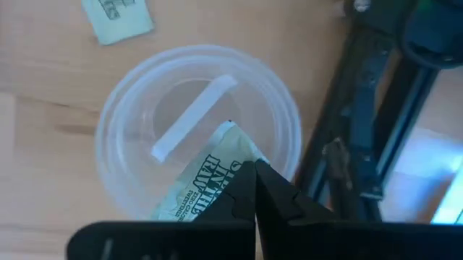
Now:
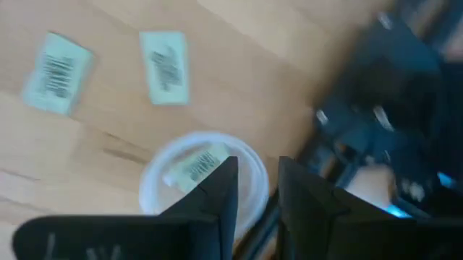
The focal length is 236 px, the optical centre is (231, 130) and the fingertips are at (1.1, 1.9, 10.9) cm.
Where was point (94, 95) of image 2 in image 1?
[12, 47]
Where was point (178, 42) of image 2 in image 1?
out of view
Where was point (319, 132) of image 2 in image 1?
[360, 28]
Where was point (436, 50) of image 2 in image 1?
out of view
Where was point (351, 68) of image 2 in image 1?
out of view
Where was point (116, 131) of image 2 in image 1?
[60, 96]
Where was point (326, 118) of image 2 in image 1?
[367, 4]
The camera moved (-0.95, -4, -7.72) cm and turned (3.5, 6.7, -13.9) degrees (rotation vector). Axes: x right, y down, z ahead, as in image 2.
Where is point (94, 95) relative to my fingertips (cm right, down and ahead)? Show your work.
Same point in image 1: (12, 47)
Lens distortion: small
Corrected for the turn = (12, 47) rotated by (-3.5, -6.7, 13.9) degrees = (-9, -4)
Shift in x = -9 - 94 = -103 px
Pixels from centre = -9 - 231 = -240 px
Depth = (focal length * move right - pixels from centre * move ahead) / shift = (236 * (-0.95) - (-240) * (-7.72)) / (-103) = (-224.2 - 1852.8) / (-103) = -2077 / (-103) = 20.2 cm
Right of the camera = (x - centre x) * depth / focal length = (94 - 231) * 20.2 / 236 = -11.7 cm
Down from the camera = (y - centre y) * depth / focal length = (95 - 130) * 20.2 / 236 = -3.0 cm
From the fingertips = (right, down, depth) - fingertips = (-11.7, -3.0, 20.2) - (1.1, 1.9, 10.9) = (-12.8, -4.9, 9.3) cm
Between the fingers? no
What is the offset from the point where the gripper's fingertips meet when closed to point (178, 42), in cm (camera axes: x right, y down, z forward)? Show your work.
Same point in image 1: out of view, so can't triangulate
Depth by eye ≈ 20.5 cm
Right of the camera = (x - centre x) * depth / focal length = (178 - 231) * 20.5 / 236 = -4.6 cm
Down from the camera = (y - centre y) * depth / focal length = (42 - 130) * 20.5 / 236 = -7.6 cm
From the fingertips = (right, down, depth) - fingertips = (-4.6, -7.6, 20.5) - (1.1, 1.9, 10.9) = (-5.7, -9.5, 9.6) cm
Between the fingers? no
